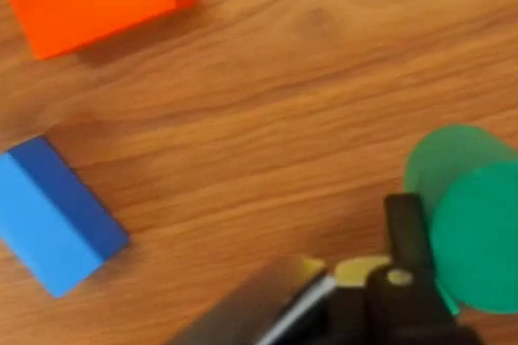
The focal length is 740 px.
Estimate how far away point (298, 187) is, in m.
0.311
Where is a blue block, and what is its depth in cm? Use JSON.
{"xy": [44, 213], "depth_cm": 29.3}
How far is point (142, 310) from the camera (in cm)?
33.4
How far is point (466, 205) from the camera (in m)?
0.147
